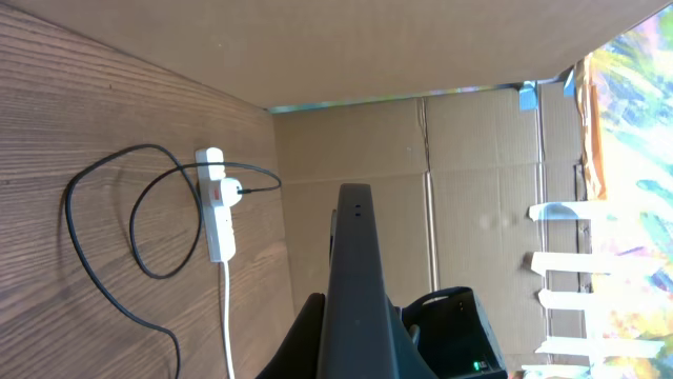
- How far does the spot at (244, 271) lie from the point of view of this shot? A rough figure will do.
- Approx. 752 millimeters
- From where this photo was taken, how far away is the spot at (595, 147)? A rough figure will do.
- Approx. 892 millimeters
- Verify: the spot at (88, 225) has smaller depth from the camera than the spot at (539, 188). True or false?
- True
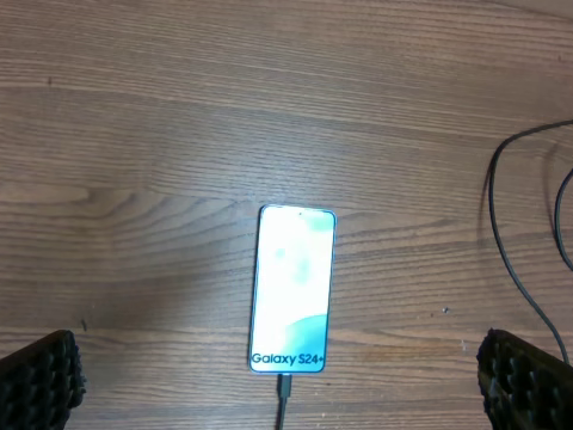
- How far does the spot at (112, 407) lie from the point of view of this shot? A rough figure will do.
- Approx. 333 millimeters
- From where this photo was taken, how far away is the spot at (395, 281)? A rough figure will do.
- Approx. 411 millimeters
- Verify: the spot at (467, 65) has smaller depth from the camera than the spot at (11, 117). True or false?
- False
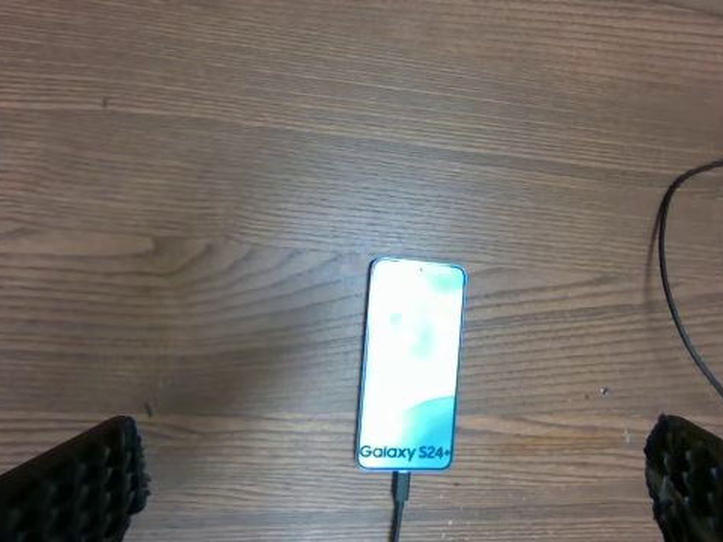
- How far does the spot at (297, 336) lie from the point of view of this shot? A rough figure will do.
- Approx. 365 millimeters
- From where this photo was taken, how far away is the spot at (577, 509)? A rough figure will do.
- Approx. 400 millimeters
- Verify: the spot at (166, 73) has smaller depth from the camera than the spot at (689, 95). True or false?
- True
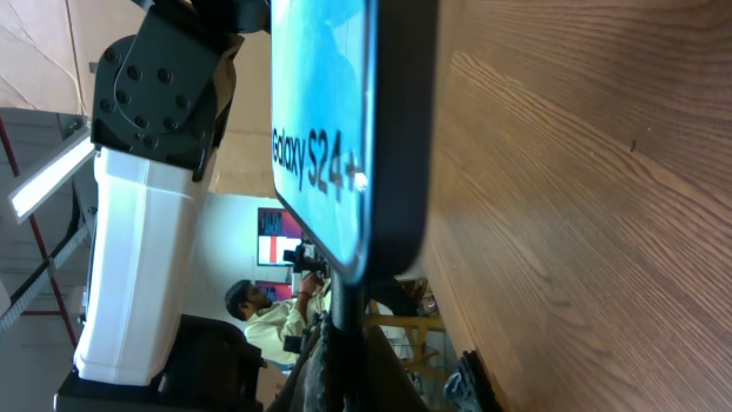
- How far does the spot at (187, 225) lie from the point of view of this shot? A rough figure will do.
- Approx. 242 millimeters
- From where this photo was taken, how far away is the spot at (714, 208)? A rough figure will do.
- Approx. 266 millimeters
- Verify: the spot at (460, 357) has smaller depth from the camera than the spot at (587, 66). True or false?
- False
